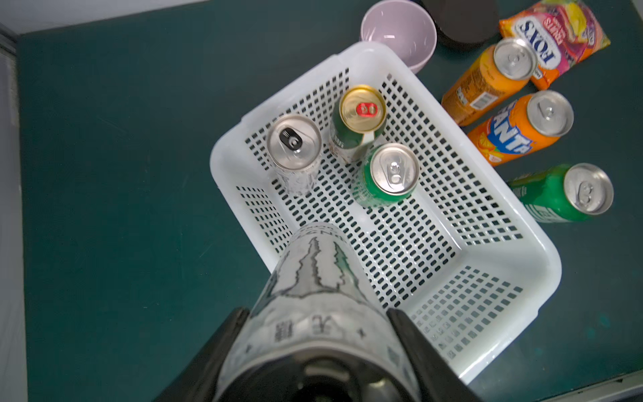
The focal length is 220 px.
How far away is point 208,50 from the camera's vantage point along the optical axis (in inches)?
15.50

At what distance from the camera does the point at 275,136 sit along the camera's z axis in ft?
0.702

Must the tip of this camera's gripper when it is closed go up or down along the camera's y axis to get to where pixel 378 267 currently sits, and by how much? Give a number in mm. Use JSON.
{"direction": "down", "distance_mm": 52}

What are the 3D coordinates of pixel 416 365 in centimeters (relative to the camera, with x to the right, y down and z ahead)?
(2.9, 4.7, 6.5)

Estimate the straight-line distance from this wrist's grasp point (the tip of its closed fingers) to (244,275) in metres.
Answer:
0.272

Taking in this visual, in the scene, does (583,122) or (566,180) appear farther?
(583,122)

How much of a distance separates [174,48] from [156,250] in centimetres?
32.4

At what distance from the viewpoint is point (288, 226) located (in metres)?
0.336

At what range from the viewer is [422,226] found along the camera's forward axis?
0.345 m

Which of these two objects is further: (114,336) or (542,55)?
(542,55)

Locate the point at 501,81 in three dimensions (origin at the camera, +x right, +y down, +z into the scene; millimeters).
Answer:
(221, -126, 270)

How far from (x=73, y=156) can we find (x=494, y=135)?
63.2 centimetres

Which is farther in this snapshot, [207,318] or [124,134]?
[124,134]

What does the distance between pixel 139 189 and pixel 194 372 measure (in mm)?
385

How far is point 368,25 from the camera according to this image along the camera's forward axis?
0.344 meters

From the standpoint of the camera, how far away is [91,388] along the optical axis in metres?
0.310

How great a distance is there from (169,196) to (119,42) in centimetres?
28.2

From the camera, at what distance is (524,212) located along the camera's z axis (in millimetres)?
245

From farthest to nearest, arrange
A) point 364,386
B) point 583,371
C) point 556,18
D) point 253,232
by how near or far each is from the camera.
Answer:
point 556,18
point 583,371
point 253,232
point 364,386

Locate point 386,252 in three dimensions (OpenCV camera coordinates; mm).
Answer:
(102, 82, 338)

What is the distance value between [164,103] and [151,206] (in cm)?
16.2

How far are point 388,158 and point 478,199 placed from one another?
5.38 inches

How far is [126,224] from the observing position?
13.60 inches

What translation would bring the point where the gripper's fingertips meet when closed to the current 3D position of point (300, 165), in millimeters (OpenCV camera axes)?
(-17, -75, 114)

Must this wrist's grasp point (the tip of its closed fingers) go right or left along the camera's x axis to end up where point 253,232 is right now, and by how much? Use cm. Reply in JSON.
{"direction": "left", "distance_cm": 7.1}

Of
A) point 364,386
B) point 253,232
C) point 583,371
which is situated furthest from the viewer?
point 583,371

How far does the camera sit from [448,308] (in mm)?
294
